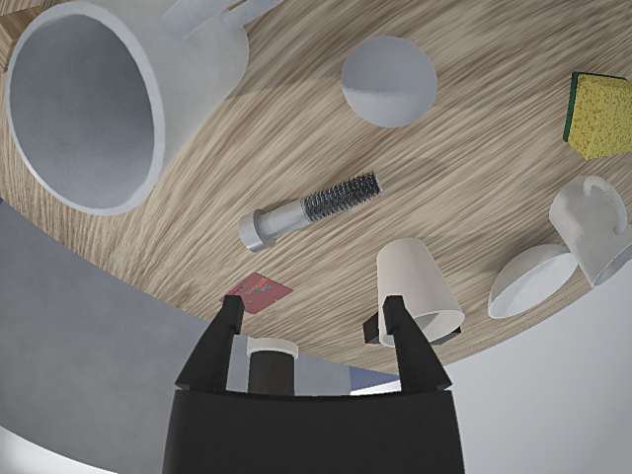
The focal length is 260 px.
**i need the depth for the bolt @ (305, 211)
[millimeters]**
174mm.

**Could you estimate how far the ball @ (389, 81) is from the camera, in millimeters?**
91mm.

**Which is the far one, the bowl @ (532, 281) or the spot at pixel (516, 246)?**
The bowl @ (532, 281).

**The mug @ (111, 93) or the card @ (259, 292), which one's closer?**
The mug.

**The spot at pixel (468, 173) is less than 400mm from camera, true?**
Yes.

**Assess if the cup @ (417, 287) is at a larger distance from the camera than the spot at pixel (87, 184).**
Yes.

